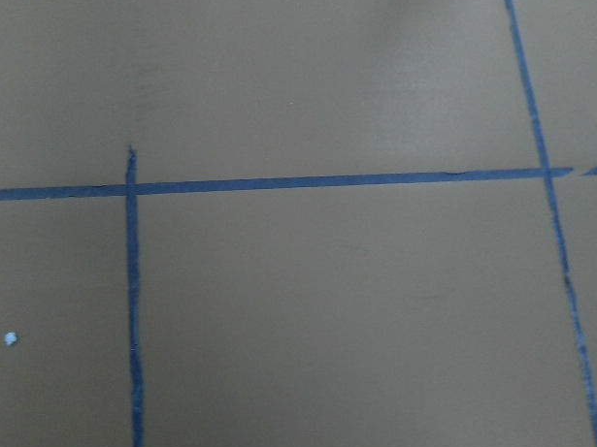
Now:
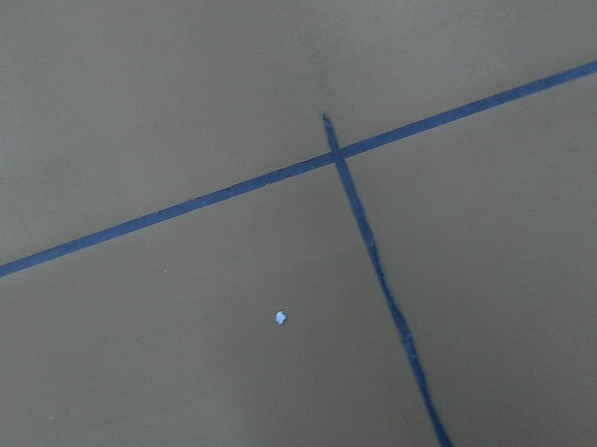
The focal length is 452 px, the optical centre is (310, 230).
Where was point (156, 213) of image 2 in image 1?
out of view
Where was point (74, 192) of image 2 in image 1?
out of view
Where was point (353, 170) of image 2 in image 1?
[142, 208]
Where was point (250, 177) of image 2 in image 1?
[32, 186]
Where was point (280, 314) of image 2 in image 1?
[11, 335]
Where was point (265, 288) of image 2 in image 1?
[6, 303]
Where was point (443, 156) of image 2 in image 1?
[232, 220]
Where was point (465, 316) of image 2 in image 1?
[202, 380]
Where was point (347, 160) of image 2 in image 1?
[138, 197]
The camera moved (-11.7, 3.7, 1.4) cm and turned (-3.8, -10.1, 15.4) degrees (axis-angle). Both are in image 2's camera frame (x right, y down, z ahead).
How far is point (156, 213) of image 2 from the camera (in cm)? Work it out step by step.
In image 1: out of view, so can't triangulate
Depth ≈ 40.4 cm
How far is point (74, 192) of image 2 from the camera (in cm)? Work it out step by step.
In image 1: out of view, so can't triangulate
Depth ≈ 41.2 cm
